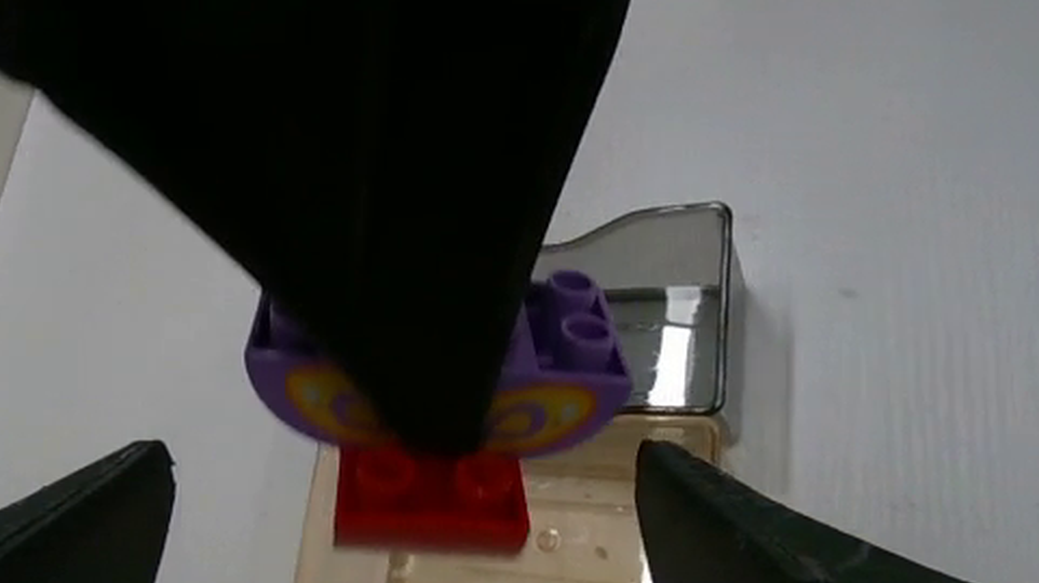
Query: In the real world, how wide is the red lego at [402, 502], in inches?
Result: Approx. 0.6 inches.
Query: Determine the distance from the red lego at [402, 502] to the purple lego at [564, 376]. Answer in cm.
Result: Approx. 3.2 centimetres.
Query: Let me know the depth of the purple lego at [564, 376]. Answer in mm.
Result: Approx. 131 millimetres.
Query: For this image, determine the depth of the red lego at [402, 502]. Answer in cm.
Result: Approx. 13.4 centimetres.
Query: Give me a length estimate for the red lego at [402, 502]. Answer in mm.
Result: Approx. 30 millimetres.
